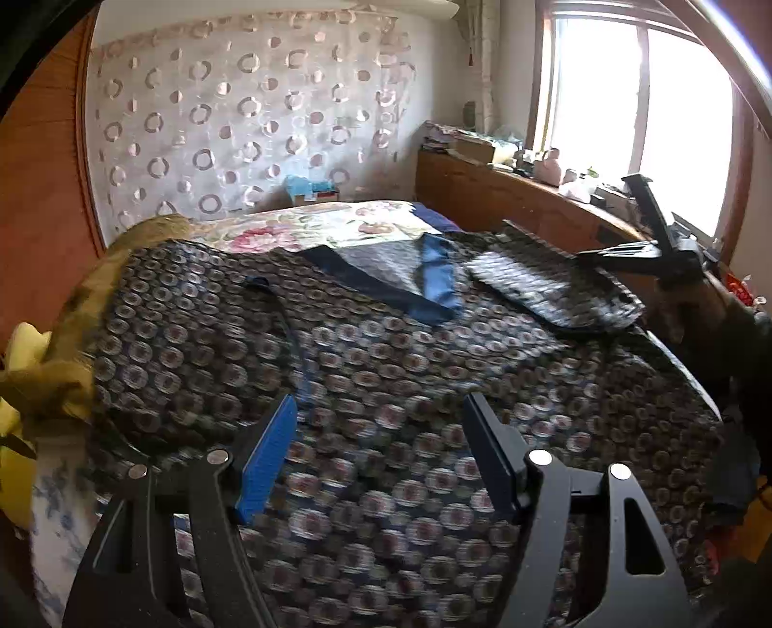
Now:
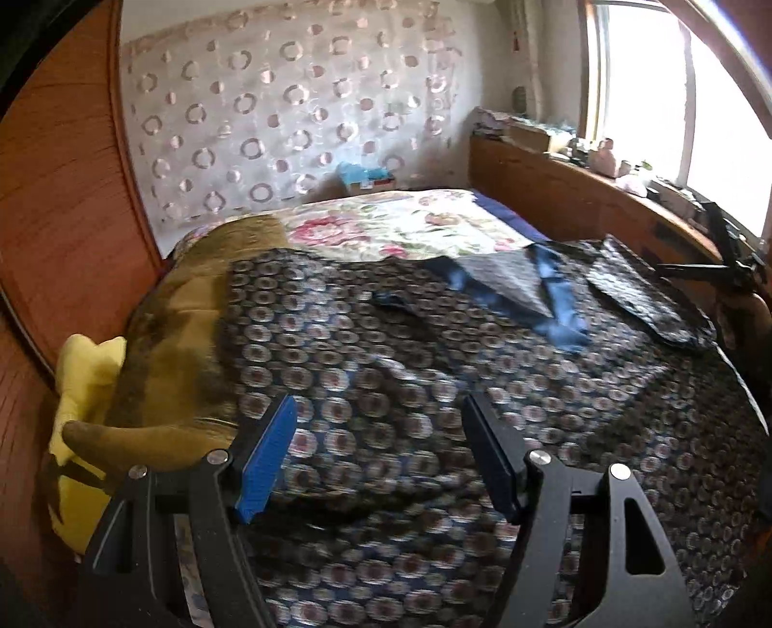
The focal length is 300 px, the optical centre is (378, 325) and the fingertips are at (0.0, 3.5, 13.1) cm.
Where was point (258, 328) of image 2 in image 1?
[134, 295]
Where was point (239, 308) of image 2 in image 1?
[125, 281]
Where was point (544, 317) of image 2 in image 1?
[411, 294]
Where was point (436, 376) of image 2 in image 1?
[267, 338]
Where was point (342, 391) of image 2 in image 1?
[180, 343]
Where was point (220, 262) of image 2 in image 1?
[128, 251]
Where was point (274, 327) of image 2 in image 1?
[147, 296]
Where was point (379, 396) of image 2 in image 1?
[208, 349]
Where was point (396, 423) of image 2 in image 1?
[216, 372]
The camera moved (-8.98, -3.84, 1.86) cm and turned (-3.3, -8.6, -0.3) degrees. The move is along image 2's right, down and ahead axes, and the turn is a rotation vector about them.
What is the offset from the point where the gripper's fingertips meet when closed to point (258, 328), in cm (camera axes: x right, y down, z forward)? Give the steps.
In image 1: (134, 295)
Lens distortion: too large to triangulate
Estimated depth ~ 19.1 cm
Right of the camera ~ -8.1 cm
Down from the camera ~ 0.2 cm
From the fingertips = (right, down, depth) - fingertips = (-8.1, 0.2, 19.1) - (0.0, 3.5, 13.1) = (-8.1, -3.3, 6.0) cm
Would the fingertips close on that exact spot? no
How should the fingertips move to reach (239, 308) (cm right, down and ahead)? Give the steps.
In image 1: (125, 281)
Lens distortion: too large to triangulate
Estimated depth ~ 19.9 cm
Right of the camera ~ -10.0 cm
Down from the camera ~ -1.2 cm
From the fingertips = (right, down, depth) - fingertips = (-10.0, -1.2, 19.9) - (0.0, 3.5, 13.1) = (-10.0, -4.7, 6.8) cm
Would the fingertips close on that exact spot? no
